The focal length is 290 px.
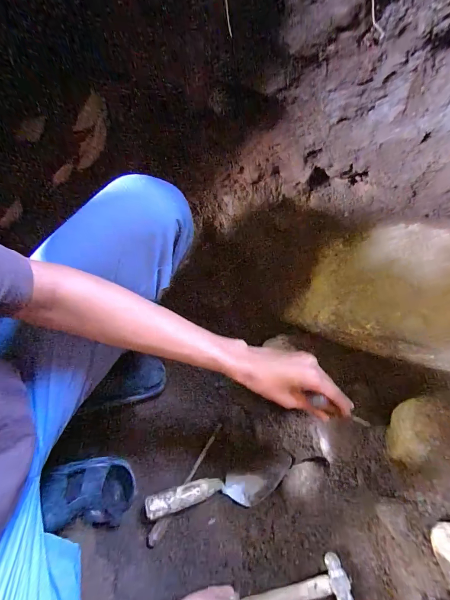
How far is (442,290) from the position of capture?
0.39 m

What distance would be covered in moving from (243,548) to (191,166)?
2.212ft

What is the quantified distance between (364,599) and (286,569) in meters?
0.12

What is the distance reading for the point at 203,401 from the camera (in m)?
0.64

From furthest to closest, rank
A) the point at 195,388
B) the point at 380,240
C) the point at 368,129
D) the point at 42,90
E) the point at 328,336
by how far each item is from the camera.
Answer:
the point at 195,388, the point at 328,336, the point at 380,240, the point at 368,129, the point at 42,90

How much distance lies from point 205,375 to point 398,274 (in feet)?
1.38

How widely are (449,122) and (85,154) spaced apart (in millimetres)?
543

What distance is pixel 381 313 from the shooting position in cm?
43.3

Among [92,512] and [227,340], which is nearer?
[227,340]

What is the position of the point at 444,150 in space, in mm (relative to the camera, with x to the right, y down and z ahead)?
(306, -208, 409)

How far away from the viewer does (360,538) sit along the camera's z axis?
18.11 inches

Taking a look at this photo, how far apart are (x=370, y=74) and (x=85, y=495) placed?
778 millimetres

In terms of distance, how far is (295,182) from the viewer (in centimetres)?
55.4

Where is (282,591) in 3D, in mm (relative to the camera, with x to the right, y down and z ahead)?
(86, 438, 443)

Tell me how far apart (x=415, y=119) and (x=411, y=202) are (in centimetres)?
14.5

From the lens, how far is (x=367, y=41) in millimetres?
353

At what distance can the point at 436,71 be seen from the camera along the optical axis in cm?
36.6

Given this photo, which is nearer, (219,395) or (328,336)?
(328,336)

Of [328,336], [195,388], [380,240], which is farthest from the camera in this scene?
[195,388]

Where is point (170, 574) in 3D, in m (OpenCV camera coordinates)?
(-0.093, 0.471, 0.504)

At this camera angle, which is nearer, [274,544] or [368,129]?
[368,129]

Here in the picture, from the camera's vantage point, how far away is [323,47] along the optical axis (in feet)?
1.21

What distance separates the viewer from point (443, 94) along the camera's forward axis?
0.38 metres
